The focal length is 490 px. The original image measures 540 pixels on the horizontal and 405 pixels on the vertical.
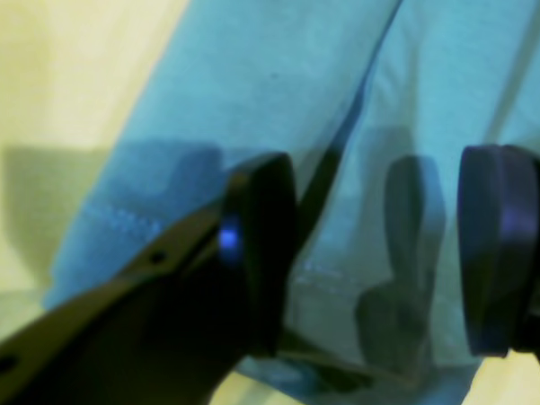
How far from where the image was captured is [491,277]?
7.9 centimetres

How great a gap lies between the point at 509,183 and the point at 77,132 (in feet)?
0.329

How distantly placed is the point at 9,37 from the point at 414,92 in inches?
3.92

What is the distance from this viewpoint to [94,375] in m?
0.068

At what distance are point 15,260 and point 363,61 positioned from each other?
0.101m

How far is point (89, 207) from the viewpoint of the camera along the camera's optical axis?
133 mm

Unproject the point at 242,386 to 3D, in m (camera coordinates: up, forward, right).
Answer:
(-0.055, 0.150, -0.007)

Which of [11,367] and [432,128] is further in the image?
[432,128]

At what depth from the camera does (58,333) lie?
0.069 metres

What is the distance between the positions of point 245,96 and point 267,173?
0.038m

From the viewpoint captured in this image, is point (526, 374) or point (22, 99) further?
point (526, 374)

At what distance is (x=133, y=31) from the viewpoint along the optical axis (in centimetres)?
12.8

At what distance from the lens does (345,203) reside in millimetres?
142

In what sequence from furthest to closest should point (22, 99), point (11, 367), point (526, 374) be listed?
point (526, 374)
point (22, 99)
point (11, 367)

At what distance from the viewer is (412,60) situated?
0.459 feet

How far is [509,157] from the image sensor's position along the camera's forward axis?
0.082 metres

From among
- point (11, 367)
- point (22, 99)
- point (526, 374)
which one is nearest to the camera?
point (11, 367)

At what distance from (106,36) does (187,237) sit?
0.199 feet

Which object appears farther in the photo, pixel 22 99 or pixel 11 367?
pixel 22 99

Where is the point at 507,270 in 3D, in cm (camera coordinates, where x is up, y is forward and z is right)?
(-1.2, 7.8, 4.1)

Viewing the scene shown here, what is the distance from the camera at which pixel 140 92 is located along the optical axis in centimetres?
13.1

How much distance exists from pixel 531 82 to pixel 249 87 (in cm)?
9.5

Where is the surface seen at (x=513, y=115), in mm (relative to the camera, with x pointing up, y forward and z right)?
(30, 151, 81)
